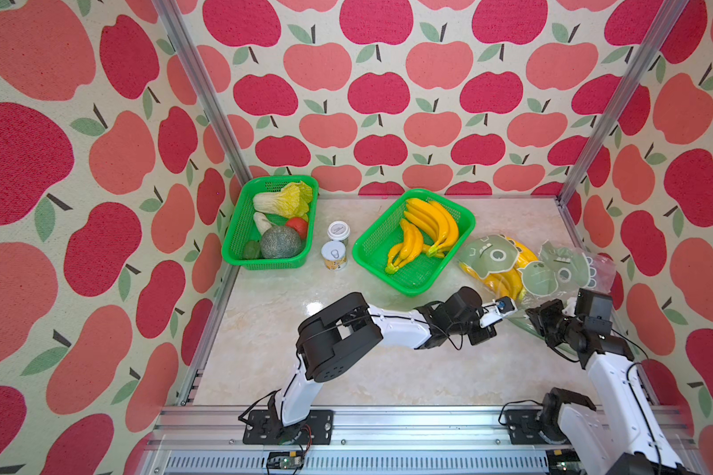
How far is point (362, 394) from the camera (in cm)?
80.6
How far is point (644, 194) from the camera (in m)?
0.862
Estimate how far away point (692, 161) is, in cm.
73.6
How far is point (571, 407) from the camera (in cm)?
63.8
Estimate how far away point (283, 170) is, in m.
1.190
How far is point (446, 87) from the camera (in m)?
0.971
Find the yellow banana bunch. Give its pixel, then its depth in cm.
(436, 220), 104.3 cm
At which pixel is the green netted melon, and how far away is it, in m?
(277, 241), 0.961 m
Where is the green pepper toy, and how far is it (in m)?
(252, 247), 1.015 m
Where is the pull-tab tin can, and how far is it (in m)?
(334, 252), 1.008 m
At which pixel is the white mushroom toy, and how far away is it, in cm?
(262, 223), 110.1 cm
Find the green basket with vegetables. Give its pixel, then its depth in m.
(271, 222), 1.115 m
